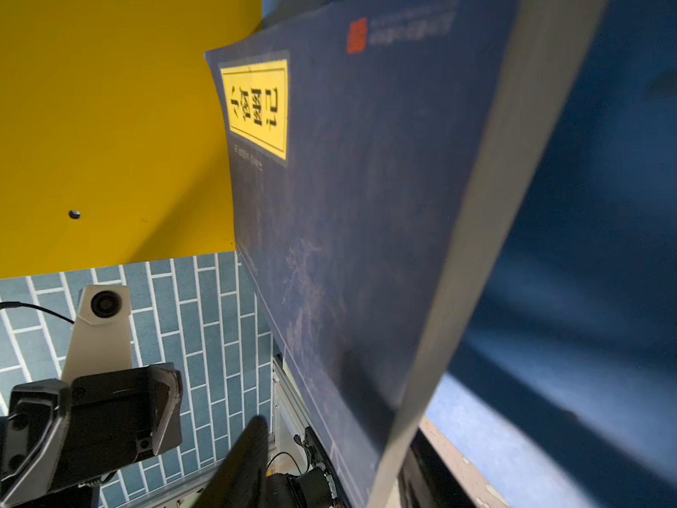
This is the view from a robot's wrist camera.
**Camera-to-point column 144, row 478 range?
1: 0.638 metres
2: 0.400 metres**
1

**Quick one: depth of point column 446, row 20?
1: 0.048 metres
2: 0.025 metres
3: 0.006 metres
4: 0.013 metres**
1

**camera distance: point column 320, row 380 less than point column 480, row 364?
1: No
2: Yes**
1

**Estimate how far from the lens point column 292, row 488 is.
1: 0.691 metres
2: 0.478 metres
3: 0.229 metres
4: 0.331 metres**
2

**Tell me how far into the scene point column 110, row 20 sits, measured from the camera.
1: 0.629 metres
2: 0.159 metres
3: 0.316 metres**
2

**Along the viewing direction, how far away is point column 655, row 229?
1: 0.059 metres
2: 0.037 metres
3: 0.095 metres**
1

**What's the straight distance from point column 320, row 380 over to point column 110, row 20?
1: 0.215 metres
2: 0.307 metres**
1

